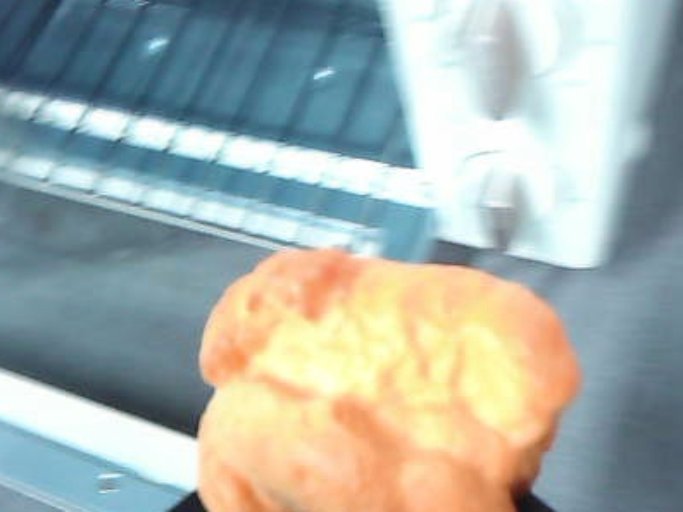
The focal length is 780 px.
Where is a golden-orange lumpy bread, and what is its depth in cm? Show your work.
Position in the image: (376, 418)
Edge pixels: (199, 487), (520, 495)
Apparent size = √((520 − 199)² + (495 − 487)²) = 321 px
Real size ≈ 3.9 cm
Depth = focal length × real size ÷ apparent size = 780 × 3.9 ÷ 321 = 9.5 cm
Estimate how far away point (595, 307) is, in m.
0.338
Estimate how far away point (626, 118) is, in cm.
25.3
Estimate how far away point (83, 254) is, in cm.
40.7
